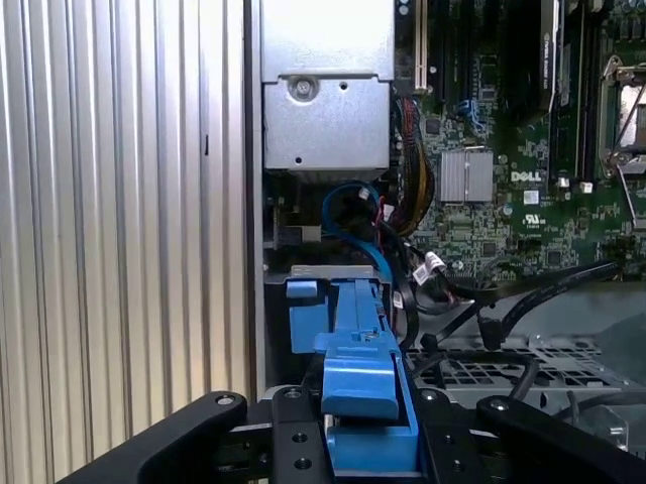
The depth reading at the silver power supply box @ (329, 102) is 20 cm.
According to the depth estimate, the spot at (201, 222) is 37 cm from the camera.
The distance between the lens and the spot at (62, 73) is 36 cm.
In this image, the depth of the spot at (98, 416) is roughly 38 cm.
